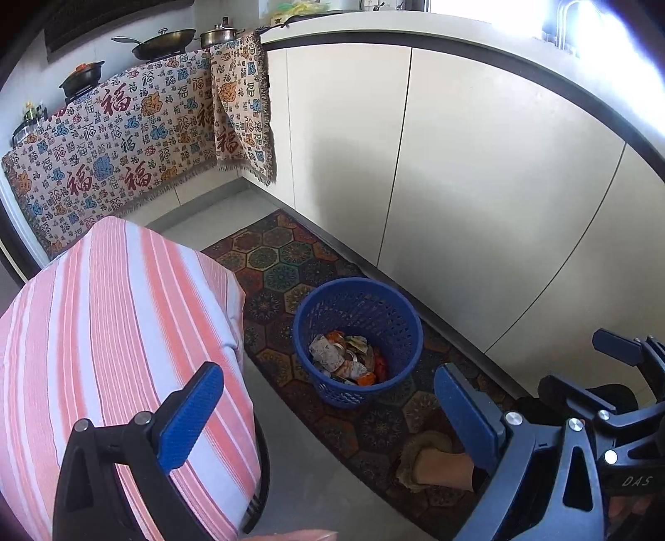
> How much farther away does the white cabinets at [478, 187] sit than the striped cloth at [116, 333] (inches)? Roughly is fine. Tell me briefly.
That's about 8 inches.
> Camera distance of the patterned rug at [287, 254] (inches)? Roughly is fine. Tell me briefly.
About 38 inches.
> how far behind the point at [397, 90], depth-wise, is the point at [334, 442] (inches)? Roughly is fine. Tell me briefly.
The point at [334, 442] is 7 inches farther back.
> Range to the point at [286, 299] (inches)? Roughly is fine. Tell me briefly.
Approximately 33 inches.
